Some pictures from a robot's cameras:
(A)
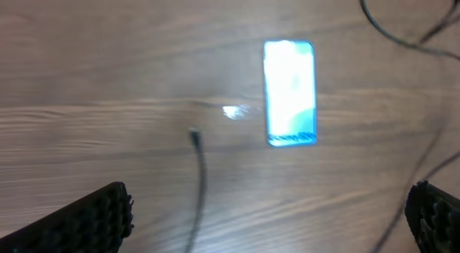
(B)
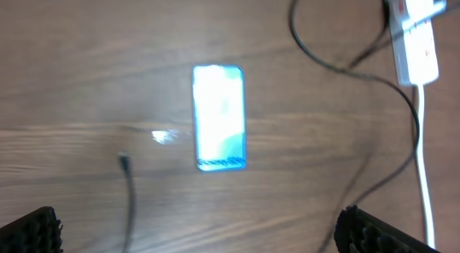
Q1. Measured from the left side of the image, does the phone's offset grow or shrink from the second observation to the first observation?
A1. Grow

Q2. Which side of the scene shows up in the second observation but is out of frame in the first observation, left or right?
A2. Right

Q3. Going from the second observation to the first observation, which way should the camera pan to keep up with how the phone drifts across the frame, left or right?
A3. Right

